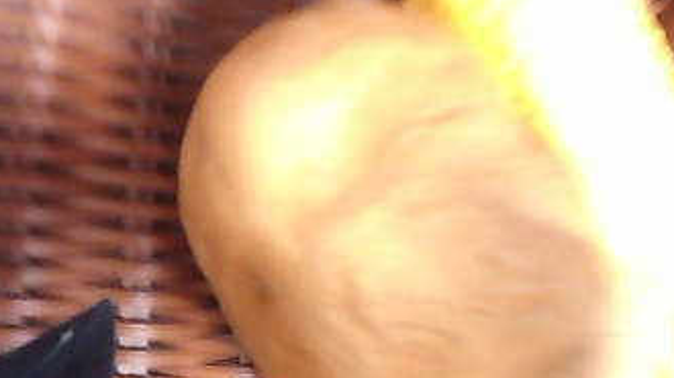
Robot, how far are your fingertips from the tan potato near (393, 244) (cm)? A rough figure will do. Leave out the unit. 2
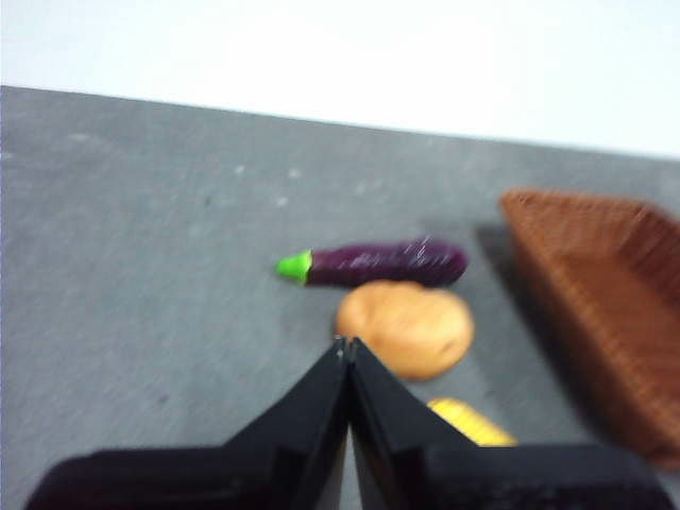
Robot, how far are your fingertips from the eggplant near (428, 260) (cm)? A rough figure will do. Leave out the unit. 29
